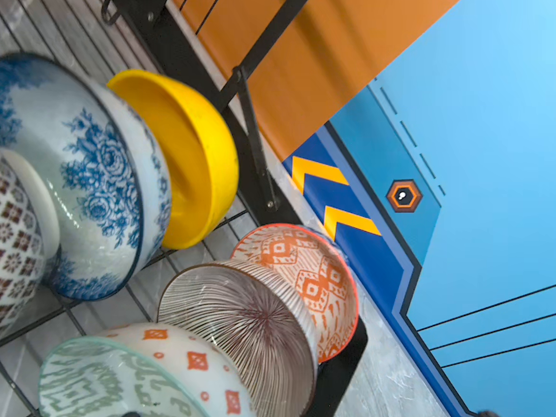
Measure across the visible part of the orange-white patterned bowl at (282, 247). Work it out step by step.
Actual size: about 10.7 cm
Edges: (262, 227), (352, 334)
Size in pixels = sqrt((352 - 262)^2 + (334 - 227)^2) = 140 px
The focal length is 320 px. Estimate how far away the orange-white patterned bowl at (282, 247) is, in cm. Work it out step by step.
Depth = focal length * actual size / size in pixels = 320 * 10.7 / 140 = 24.5 cm
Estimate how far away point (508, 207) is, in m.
0.380
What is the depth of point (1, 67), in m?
0.149
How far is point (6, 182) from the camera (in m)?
0.118
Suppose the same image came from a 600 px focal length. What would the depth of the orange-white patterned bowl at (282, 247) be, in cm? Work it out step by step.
Depth = focal length * actual size / size in pixels = 600 * 10.7 / 140 = 45.9 cm
